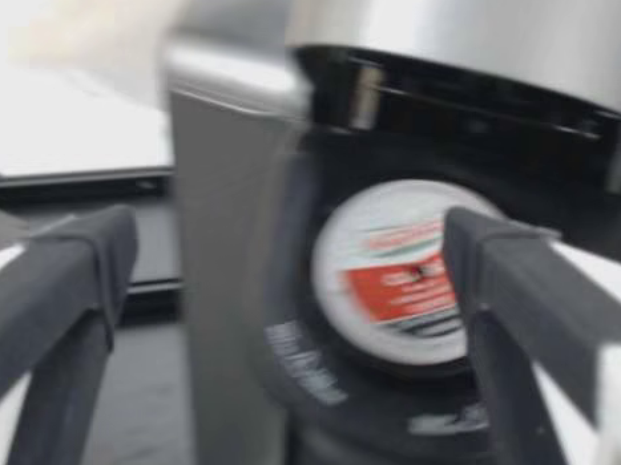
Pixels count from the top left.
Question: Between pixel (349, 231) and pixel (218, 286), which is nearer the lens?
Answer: pixel (349, 231)

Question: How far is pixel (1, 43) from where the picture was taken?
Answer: roughly 34.7 inches

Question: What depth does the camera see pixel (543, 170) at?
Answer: roughly 9.5 inches

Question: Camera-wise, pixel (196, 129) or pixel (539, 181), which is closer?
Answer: pixel (539, 181)

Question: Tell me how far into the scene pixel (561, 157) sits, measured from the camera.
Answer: roughly 9.6 inches

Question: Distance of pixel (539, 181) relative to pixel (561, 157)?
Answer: roughly 0.5 inches

